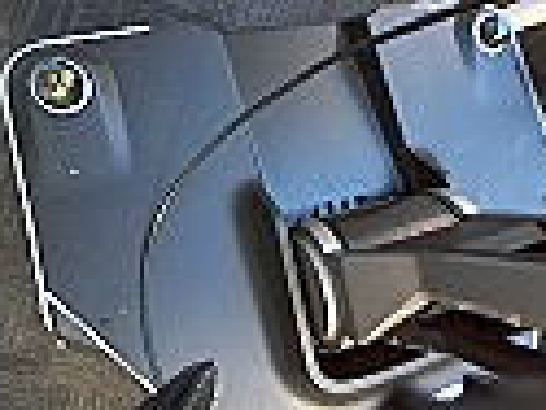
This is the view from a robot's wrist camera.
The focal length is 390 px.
Less than 65 centimetres between the lens and the surface at [146, 185]? Answer in JSON.
Answer:
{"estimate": true}
The surface at [24, 124] or the surface at [417, 119]: which one is nearer the camera? Answer in JSON.
Answer:
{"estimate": "surface at [24, 124]"}
Guess how far the surface at [89, 111] is from the lens. In cm, please. Roughly is fine. Answer in JSON.
Answer:
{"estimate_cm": 38}
Is the surface at [286, 364] in front of the surface at [543, 163], as seen from the camera? Answer in JSON.
Answer:
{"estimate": true}
How far away does the surface at [469, 54] sit from the point where this was shot, in cm? Roughly is fine. Answer in JSON.
Answer:
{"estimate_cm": 53}
